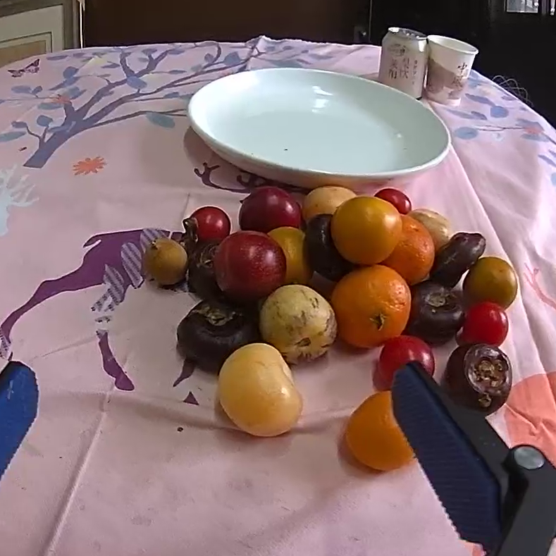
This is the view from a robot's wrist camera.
Horizontal direction for moving the drink can at (405, 46) to the large yellow fruit at (261, 399)? (left/right)
Answer:
Left.
Is the paper cup at (449, 56) closer to the camera than the large yellow fruit at (261, 399)? Answer closer if so, farther if not.
Answer:
Farther.
To drag the white plate at (299, 126) across to the large yellow fruit at (261, 399), does it go up or down in the image?
Answer:
Down.
Which direction, right or left, gets the drink can at (405, 46) over to the white plate at (299, 126)?
Answer:
Left.
Toward which side of the frame must the small orange at (370, 301) be moved to get to the large yellow fruit at (261, 399)? Say left or right.
Answer:
Left.
Is the paper cup at (449, 56) at a smaller or larger distance from the camera than the small orange at (370, 301)? Say closer or farther.
Answer:
Farther.
Hey, quick question: would the large yellow fruit at (261, 399) be too wide for the gripper if the fingers open to 7.8 centimeters?
Answer:
No.
As the image shows it, is the paper cup at (449, 56) left or right of the white plate at (299, 126)?
Answer:
Right.
